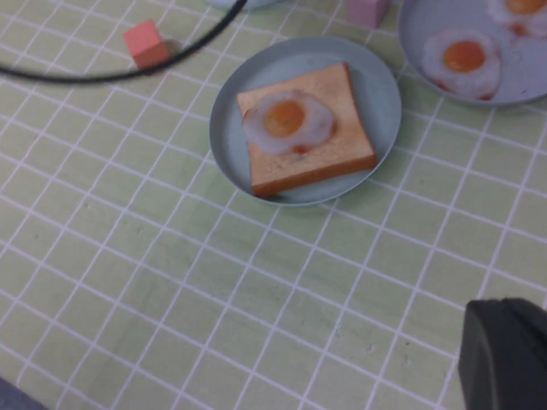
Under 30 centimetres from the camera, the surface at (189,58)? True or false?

False.

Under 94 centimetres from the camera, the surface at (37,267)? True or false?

True.

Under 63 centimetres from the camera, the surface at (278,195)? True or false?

True.

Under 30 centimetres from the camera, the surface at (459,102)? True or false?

False.

